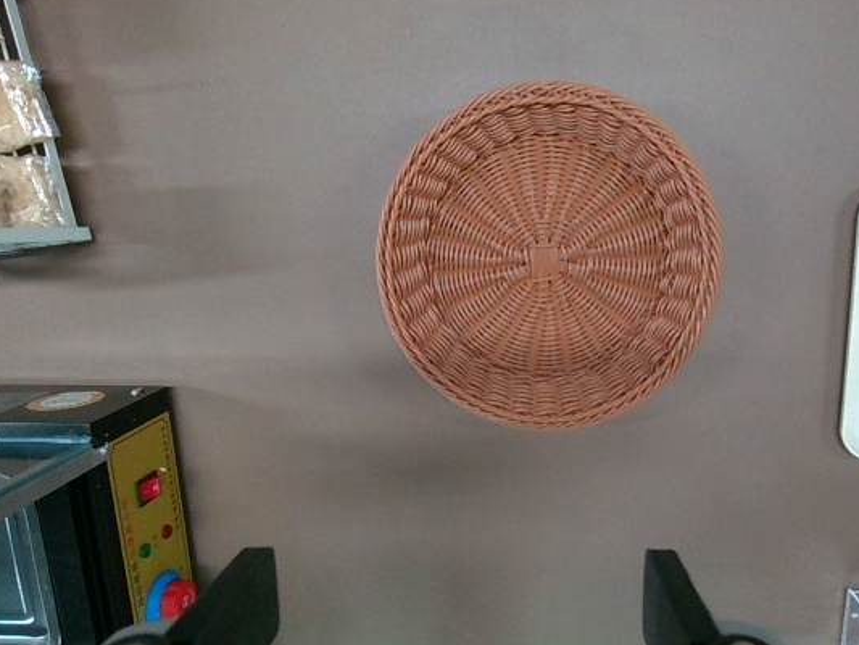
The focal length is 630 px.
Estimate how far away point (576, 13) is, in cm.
53.5
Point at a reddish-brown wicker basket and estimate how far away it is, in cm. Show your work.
Pixel: (548, 236)
Endpoints: (548, 83), (548, 428)
Size in the image = 428 − 83 = 345 px
Physical size ≈ 29.0 cm
Depth = focal length × physical size / size in the image = 630 × 29.0 / 345 = 53.0 cm
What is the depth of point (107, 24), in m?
0.556
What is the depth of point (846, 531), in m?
0.632
